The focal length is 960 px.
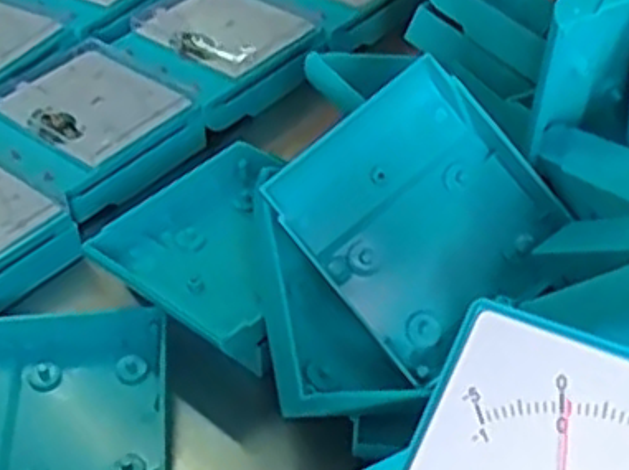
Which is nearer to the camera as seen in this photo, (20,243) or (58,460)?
(58,460)

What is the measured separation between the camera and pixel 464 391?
0.774 ft

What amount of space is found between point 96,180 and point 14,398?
13.7cm

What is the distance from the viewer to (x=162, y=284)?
18.86 inches

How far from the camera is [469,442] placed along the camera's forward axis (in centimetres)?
23.1

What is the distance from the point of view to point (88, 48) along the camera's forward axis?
61.3 cm

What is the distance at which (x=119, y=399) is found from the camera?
0.445 m

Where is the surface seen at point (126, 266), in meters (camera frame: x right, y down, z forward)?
(-0.095, 0.016, 0.479)

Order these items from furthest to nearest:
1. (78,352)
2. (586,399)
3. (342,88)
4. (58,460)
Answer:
(342,88), (78,352), (58,460), (586,399)

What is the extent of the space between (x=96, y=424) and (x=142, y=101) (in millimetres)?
212

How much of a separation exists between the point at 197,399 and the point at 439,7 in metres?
0.267

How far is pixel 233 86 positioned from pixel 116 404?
0.232m

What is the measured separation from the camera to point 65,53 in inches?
24.45

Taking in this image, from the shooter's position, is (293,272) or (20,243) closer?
(293,272)

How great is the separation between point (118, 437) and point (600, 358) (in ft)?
0.852

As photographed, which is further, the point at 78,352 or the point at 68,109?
the point at 68,109

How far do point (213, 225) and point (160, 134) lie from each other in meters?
0.080

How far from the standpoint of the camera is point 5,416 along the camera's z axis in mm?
440

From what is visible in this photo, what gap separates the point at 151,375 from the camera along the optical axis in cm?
45.7

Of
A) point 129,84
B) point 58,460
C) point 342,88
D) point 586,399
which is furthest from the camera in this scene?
point 129,84

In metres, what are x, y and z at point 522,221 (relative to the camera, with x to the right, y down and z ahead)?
(0.095, -0.006, 0.444)

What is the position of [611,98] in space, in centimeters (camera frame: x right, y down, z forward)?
(13.7, -6.3, 45.2)

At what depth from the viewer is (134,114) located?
21.97 inches
